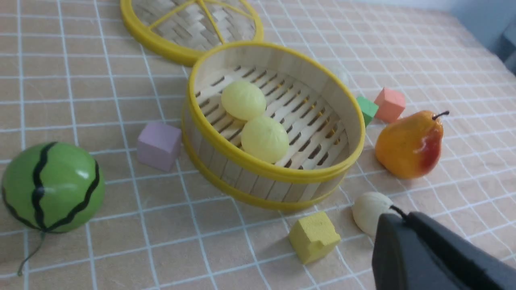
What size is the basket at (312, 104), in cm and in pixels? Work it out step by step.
Physical span ≈ 19.9 cm
Edges: (189, 79), (346, 171)
Span in pixels = √((346 - 189)² + (171 - 79)²) = 182 px
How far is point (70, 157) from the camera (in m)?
0.292
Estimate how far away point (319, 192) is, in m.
0.402
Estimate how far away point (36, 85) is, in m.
0.417
